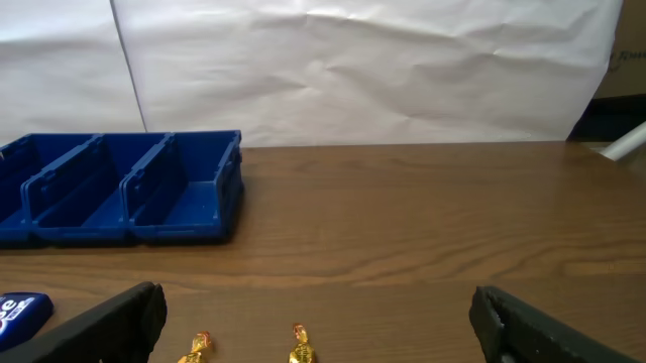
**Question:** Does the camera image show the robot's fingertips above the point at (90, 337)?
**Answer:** yes

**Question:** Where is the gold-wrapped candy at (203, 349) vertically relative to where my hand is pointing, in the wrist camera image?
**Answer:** 0.165 metres down

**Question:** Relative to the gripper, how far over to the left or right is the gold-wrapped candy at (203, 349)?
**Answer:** 0.096 metres left

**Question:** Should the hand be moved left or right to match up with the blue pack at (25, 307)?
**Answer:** left

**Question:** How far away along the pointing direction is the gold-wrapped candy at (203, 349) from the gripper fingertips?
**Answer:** roughly 0.093 metres

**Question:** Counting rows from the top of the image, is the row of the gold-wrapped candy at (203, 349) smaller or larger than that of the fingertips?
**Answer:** larger

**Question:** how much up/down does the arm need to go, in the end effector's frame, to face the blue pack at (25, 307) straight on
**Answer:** 0.146 metres down

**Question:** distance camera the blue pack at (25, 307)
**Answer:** roughly 0.273 metres

